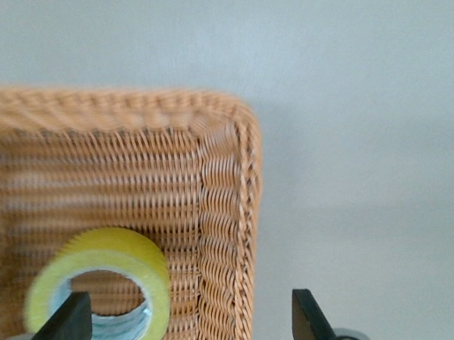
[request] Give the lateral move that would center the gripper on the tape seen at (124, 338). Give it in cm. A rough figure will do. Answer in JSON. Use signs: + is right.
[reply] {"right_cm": -6}
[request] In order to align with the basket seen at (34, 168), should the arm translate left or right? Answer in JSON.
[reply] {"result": "left"}
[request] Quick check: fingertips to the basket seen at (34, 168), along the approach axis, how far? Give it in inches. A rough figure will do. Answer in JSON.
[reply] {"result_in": 5}
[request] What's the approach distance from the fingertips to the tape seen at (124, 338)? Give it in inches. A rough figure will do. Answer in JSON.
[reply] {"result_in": 5}
